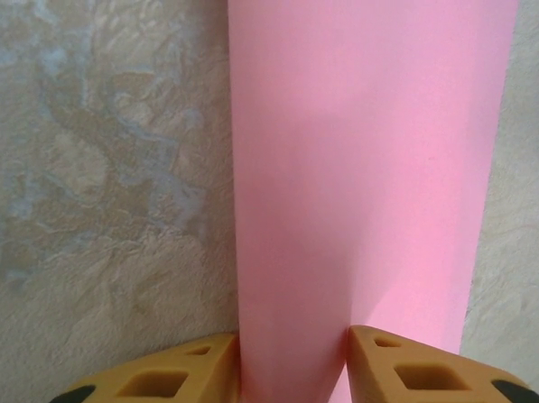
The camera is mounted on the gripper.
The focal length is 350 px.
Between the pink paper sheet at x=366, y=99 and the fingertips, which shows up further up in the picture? the pink paper sheet at x=366, y=99
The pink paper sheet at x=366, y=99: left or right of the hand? right
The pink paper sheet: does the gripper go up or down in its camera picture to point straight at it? up
